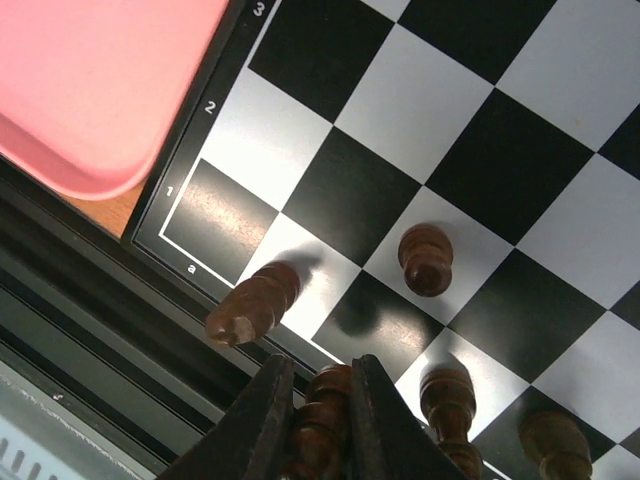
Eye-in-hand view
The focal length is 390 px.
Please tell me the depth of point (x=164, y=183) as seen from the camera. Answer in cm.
Close to 13.2 centimetres.
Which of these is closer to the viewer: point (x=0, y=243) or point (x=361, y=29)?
Point (x=361, y=29), by the look of it.
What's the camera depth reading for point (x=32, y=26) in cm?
About 14.3 centimetres.
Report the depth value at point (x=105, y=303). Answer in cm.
It's 18.6 centimetres away.
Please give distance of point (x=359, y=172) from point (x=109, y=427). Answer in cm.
Straight line: 17.7 centimetres.
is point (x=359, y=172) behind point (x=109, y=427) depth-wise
no
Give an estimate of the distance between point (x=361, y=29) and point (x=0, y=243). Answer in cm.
About 18.7 centimetres, straight-line.
